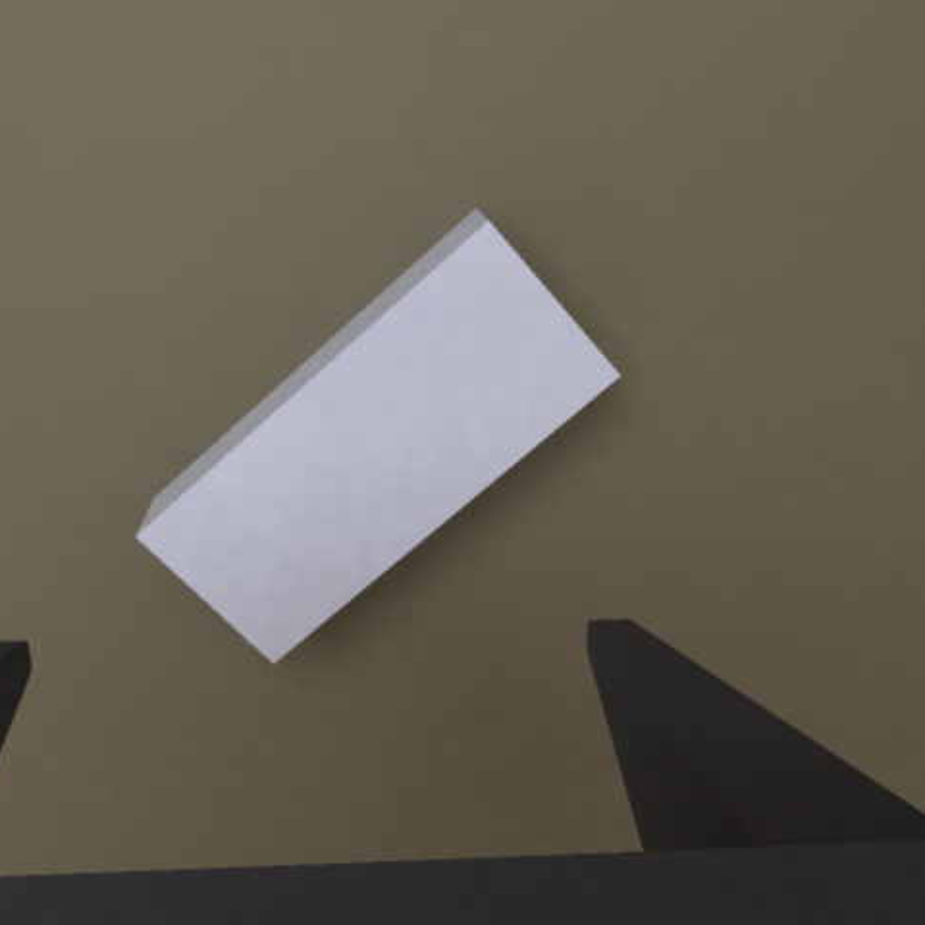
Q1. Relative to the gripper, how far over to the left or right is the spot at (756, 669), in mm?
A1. right by 100

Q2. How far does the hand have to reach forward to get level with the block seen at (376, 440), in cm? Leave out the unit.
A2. 7.5

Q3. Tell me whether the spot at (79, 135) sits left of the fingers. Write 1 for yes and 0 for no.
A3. 1

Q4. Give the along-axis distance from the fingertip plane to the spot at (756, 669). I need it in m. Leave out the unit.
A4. 0.098

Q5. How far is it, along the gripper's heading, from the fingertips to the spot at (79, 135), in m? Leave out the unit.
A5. 0.095

